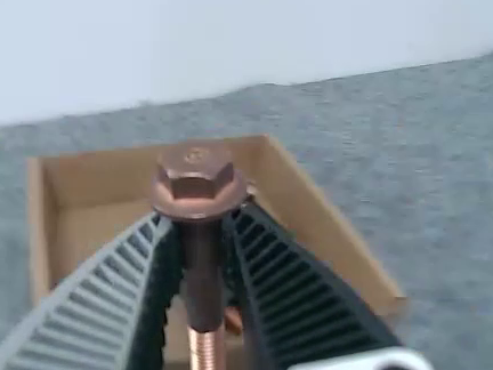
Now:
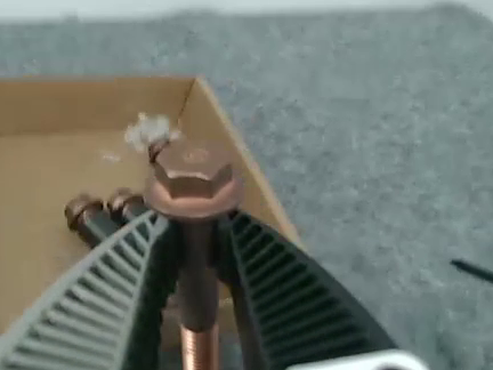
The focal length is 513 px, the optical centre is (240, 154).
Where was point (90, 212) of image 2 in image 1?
hidden
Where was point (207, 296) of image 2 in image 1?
on the gripper
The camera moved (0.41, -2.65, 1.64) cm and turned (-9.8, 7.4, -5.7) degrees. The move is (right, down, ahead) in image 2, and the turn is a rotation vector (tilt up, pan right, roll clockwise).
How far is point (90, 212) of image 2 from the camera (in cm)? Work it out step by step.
Same point in image 1: hidden, so can't triangulate
Estimated depth ≈ 29.3 cm
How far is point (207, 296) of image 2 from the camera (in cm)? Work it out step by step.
Same point in image 1: it moves with the camera, so can't triangulate
Estimated depth ≈ 13.4 cm
